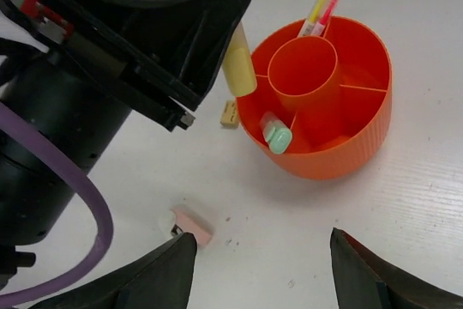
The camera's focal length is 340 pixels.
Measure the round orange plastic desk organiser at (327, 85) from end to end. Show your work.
Real size ≈ 14.6 cm
Edge pixels: (238, 98), (391, 98)
Size in the image = 391 − 238 = 153 px
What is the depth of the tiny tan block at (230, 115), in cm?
44.9
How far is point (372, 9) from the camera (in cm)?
42.8
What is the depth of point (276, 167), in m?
0.406
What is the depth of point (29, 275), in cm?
48.1
